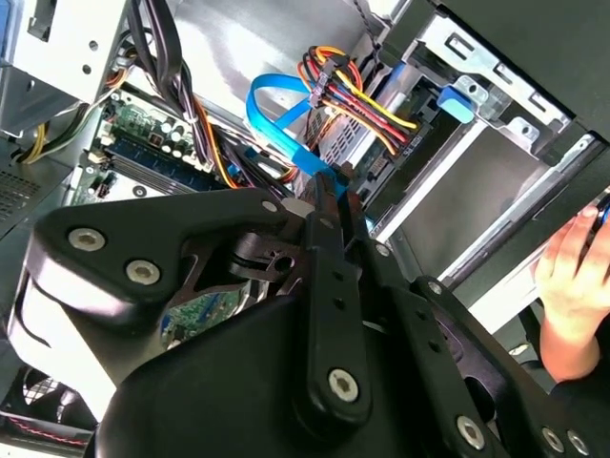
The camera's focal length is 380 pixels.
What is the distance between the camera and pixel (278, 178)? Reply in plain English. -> Approximately 28.9 cm.
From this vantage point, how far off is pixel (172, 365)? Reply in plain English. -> It's 6.3 cm away.
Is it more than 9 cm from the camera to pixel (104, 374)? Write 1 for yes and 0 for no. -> 0
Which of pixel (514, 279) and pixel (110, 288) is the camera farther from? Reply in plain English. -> It's pixel (514, 279).
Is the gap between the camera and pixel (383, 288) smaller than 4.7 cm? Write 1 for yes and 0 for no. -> 0
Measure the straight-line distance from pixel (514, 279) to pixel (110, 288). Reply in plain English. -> 48.3 cm or so.
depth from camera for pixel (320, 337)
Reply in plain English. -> 7.3 cm.
